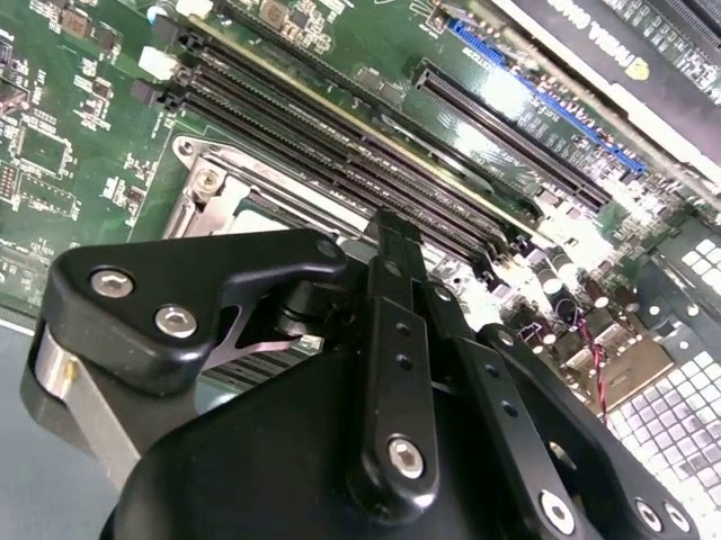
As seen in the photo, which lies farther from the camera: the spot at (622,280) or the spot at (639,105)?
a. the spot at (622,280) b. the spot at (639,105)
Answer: a
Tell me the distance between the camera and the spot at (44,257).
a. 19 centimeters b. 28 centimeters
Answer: a
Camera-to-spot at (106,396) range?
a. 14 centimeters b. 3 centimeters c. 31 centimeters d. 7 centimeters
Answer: d
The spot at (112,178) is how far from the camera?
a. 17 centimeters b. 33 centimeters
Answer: a
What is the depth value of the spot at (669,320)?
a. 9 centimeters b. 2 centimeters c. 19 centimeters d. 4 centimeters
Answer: c
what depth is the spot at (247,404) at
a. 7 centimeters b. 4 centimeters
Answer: a
